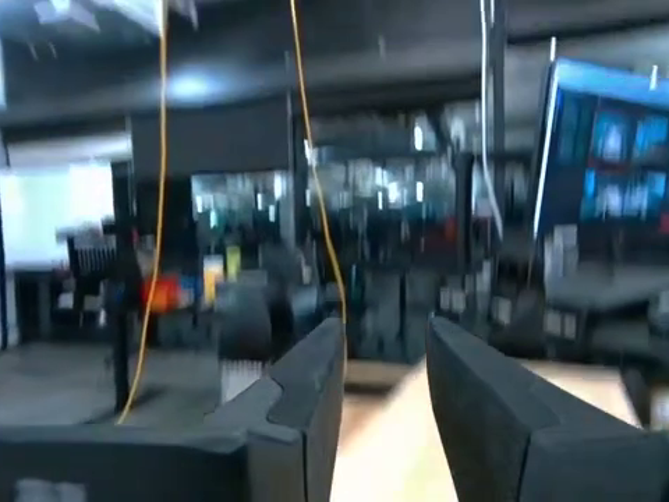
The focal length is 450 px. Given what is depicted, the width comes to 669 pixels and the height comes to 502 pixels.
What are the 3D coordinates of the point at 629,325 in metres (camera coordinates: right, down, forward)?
(0.664, 0.168, 0.996)

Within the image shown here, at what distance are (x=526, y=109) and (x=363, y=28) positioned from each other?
130.3 centimetres

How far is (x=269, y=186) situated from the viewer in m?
3.48

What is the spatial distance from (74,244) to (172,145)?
4.129 feet

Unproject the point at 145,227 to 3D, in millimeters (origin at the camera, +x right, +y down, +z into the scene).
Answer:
(-1145, -139, 2751)

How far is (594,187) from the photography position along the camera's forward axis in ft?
3.59

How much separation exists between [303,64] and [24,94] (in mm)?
2590

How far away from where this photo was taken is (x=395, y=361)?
143.52 inches

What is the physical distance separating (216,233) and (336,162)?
1.11 metres

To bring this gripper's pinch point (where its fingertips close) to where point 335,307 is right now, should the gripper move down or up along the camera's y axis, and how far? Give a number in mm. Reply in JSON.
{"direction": "down", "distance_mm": 338}

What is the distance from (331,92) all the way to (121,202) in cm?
176.5

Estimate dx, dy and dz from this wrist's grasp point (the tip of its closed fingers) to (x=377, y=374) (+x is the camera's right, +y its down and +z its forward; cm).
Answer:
(7.6, 23.4, 81.8)

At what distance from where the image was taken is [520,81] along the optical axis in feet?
8.79

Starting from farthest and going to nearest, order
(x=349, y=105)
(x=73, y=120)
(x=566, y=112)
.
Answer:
(x=73, y=120) > (x=349, y=105) > (x=566, y=112)

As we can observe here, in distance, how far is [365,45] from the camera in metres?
3.21

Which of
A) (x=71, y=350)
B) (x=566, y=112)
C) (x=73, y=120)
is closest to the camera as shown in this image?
(x=566, y=112)

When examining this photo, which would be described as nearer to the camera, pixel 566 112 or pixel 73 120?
pixel 566 112

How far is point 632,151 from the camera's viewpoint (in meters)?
1.10

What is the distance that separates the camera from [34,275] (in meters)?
4.36

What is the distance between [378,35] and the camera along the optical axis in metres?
3.18

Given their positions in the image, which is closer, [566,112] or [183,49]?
[566,112]

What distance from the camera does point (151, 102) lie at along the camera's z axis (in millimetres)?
3647

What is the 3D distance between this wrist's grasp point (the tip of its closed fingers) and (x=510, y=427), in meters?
0.05

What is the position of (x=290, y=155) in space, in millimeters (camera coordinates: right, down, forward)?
(-325, -708, 3367)

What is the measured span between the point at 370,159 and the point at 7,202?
127.95 inches

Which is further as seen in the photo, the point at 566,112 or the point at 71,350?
the point at 71,350

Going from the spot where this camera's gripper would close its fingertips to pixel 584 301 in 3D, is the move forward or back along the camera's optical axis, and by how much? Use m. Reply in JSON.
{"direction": "forward", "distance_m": 0.891}
